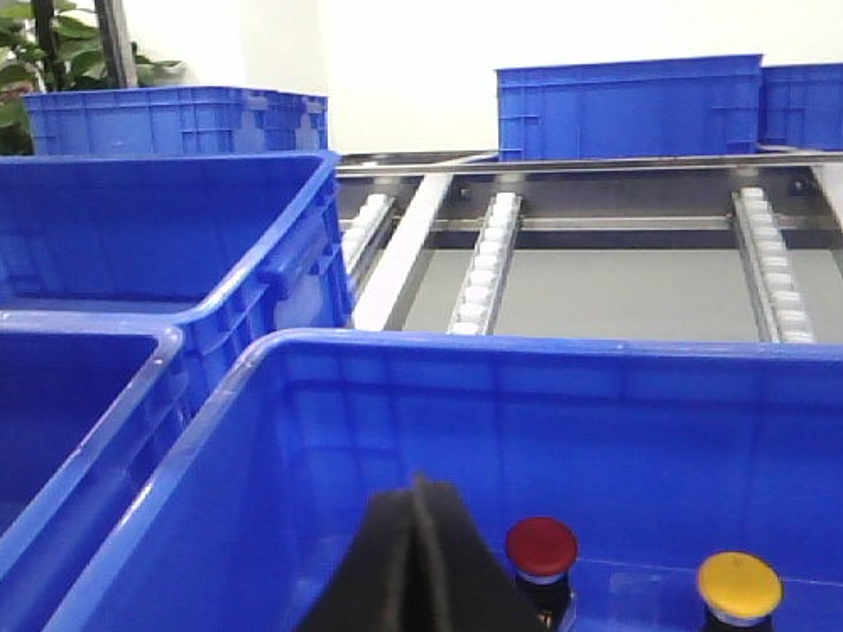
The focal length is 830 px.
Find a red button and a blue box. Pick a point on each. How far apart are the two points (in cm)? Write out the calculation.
Red button: at (543, 548), depth: about 44.8 cm
Blue box: at (659, 105), depth: about 142.3 cm
Difference in the image plane: about 61.3 cm
Depth difference = 142.3 - 44.8 = 97.5 cm
Straight-line distance = sqrt(difference in the image plane^2 + depth difference^2) = sqrt(61.3^2 + 97.5^2) = 115.2 cm
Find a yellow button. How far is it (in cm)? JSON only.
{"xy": [737, 582], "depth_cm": 41.5}
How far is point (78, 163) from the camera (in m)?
0.851
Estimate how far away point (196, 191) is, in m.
0.836
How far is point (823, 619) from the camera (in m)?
0.480
